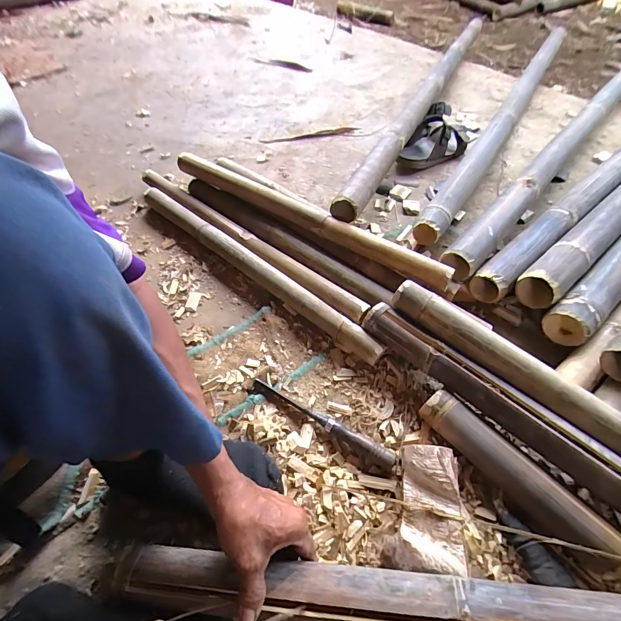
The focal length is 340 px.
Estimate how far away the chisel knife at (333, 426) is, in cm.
52.1
